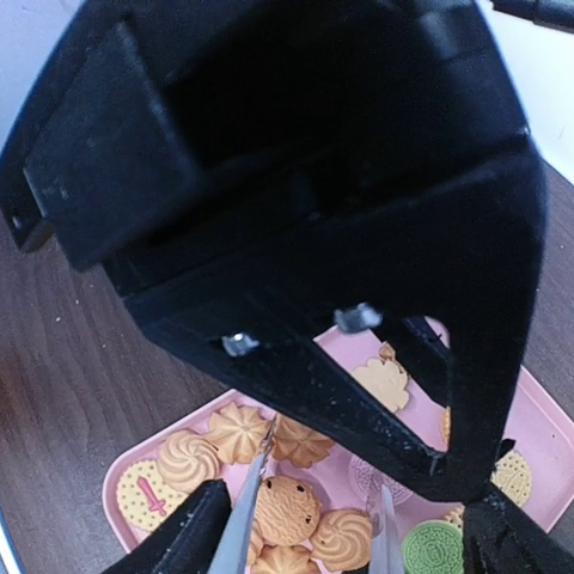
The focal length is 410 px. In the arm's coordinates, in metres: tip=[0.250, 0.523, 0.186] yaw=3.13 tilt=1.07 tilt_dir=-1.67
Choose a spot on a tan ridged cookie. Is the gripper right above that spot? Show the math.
Tan ridged cookie: pixel (287, 514)
Spot straight below the gripper: (308, 527)
Offset right in the image ≈ -0.012 m
Offset up in the image ≈ 0.007 m
Image right, in the arm's axes = (cos(yaw), sin(yaw)) = (cos(3.13), sin(3.13)) = (-1.000, 0.012)
Image up, in the arm's axes = (-sin(yaw), cos(yaw)) = (-0.012, -1.000)
Move = offset right × image right + offset up × image up = -0.012 × (-1.000, 0.012) + 0.007 × (-0.012, -1.000) = (0.012, -0.007) m
Target = tip + move = (0.250, 0.523) + (0.012, -0.007) = (0.262, 0.516) m
Length of the move = √(0.012² + (-0.007)²) = 0.014 m
Lined up (within 0.02 m)? 0.014 < 0.02, so yes
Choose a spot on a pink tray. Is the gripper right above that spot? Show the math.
Pink tray: pixel (550, 441)
Spot straight below the gripper: (308, 527)
Offset right in the image ≈ 0.189 m
Offset up in the image ≈ 0.053 m
Image right, in the arm's axes = (cos(yaw), sin(yaw)) = (cos(3.13), sin(3.13)) = (-1.000, 0.012)
Image up, in the arm's axes = (-sin(yaw), cos(yaw)) = (-0.012, -1.000)
Move = offset right × image right + offset up × image up = 0.189 × (-1.000, 0.012) + 0.053 × (-0.012, -1.000) = (-0.190, -0.051) m
Target = tip + move = (0.250, 0.523) + (-0.190, -0.051) = (0.060, 0.472) m
Length of the move = √((-0.190)² + (-0.051)²) = 0.197 m
Lined up (within 0.02 m)? 0.197 ≥ 0.02, so no
